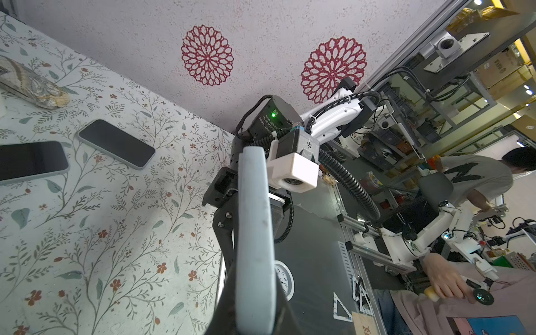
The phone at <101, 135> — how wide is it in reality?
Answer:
approximately 6.9 centimetres
